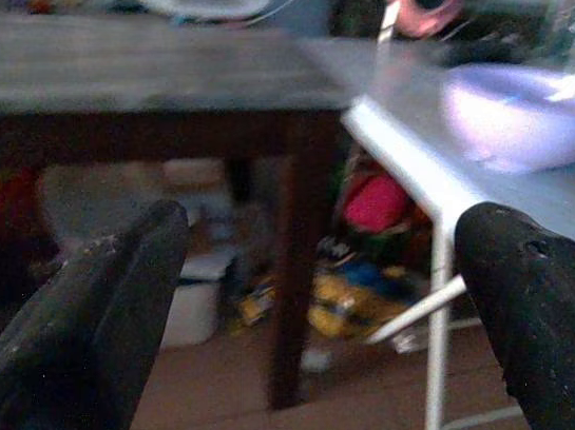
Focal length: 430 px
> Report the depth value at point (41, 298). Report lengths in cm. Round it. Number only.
6
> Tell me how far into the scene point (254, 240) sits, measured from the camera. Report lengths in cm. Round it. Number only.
100
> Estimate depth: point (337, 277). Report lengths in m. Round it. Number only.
0.95
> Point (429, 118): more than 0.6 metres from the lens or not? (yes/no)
No.
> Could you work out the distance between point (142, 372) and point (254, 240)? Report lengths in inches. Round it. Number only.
36
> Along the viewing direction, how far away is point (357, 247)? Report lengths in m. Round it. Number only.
1.01
